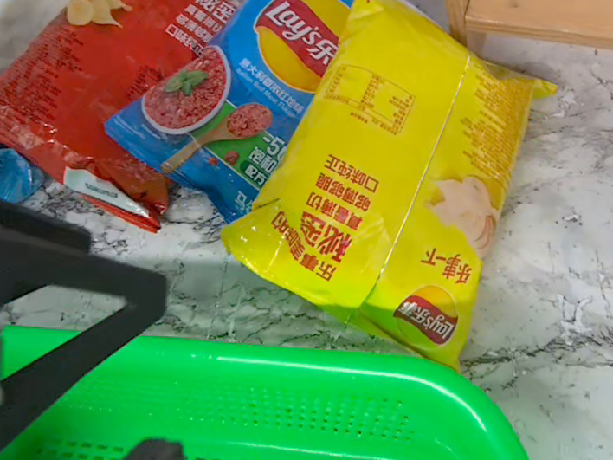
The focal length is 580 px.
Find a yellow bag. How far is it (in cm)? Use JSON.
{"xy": [368, 226], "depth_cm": 32.9}
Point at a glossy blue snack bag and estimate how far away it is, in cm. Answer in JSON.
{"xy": [212, 121], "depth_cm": 38.7}
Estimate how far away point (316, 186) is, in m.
0.326
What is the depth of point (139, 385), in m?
0.328
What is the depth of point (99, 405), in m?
0.361
